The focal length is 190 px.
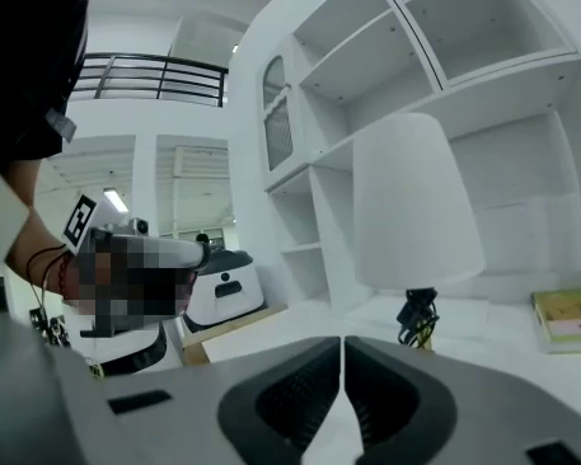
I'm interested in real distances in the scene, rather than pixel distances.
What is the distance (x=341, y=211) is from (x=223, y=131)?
2096mm

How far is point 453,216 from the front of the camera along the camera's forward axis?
130 mm

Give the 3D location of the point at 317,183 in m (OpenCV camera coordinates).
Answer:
(0.079, -0.151, 0.580)

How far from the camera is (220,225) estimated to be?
4679 millimetres

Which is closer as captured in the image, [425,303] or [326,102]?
[425,303]

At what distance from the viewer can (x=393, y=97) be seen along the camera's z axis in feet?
1.763

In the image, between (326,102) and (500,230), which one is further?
(326,102)

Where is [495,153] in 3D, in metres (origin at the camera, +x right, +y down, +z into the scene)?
(0.525, -0.228, 0.311)

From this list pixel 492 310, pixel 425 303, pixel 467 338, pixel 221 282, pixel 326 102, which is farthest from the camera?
pixel 221 282

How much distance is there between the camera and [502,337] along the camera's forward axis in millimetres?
203

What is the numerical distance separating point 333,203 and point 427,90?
19.36 inches

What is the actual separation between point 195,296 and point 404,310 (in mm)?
1153

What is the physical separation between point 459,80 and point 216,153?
116.25 inches

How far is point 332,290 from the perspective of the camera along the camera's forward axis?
56.0 centimetres

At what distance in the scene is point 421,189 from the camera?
14.2cm

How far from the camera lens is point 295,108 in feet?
1.983

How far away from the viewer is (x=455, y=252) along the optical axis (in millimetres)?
125

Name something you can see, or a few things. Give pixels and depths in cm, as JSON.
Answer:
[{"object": "lamp", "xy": [413, 205], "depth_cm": 14.5}]
